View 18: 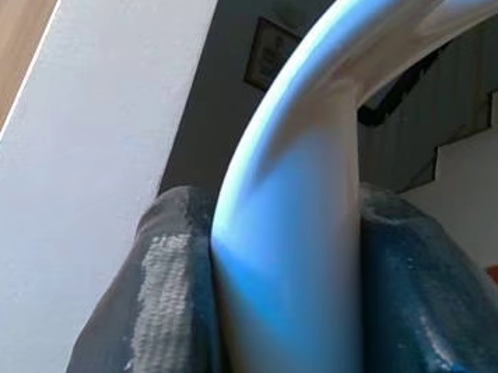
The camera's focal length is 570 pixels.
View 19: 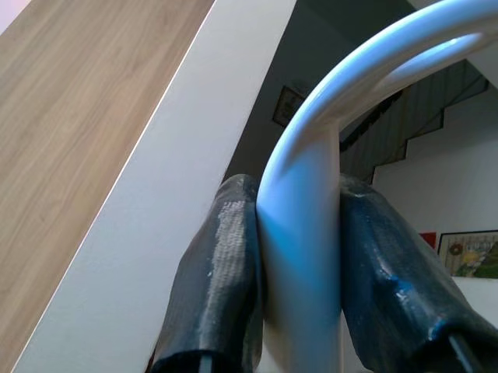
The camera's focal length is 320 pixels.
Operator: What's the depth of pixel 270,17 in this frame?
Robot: 80.6 cm
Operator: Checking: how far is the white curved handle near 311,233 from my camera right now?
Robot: 6.8 cm
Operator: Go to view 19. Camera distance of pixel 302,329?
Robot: 7.2 cm
